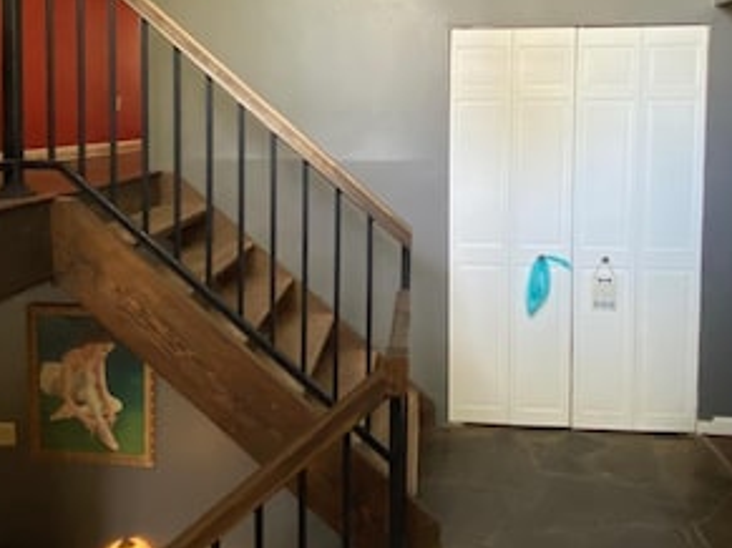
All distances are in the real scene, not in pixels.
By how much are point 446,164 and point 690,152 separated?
1183 millimetres

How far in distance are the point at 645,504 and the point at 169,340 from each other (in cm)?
199

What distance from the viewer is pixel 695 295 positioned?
132 inches

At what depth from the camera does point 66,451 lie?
154 inches

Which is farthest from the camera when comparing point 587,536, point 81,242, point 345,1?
point 345,1

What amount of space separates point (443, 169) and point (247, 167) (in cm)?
102

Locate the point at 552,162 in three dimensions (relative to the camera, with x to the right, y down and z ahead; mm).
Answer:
(923, -578, 3267)

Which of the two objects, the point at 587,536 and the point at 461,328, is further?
the point at 461,328

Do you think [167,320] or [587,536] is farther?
[587,536]

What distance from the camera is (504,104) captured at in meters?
3.25

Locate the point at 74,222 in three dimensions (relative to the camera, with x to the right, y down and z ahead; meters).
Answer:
(-0.93, -0.19, 2.16)

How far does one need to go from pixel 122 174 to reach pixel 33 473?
5.96 feet

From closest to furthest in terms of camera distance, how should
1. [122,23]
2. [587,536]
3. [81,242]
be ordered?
[81,242]
[587,536]
[122,23]

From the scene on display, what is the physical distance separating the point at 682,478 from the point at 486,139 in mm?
1722

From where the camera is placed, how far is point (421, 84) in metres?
3.28

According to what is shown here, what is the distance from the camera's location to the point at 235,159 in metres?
3.54

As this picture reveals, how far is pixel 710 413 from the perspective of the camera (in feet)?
11.3

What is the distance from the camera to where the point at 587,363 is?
11.3 ft

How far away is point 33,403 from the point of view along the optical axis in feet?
12.8

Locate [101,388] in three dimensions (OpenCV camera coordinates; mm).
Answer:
(-1425, 568, 3827)

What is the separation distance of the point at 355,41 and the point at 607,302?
1815 mm

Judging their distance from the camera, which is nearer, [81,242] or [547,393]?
[81,242]

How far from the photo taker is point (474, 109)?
3278 millimetres
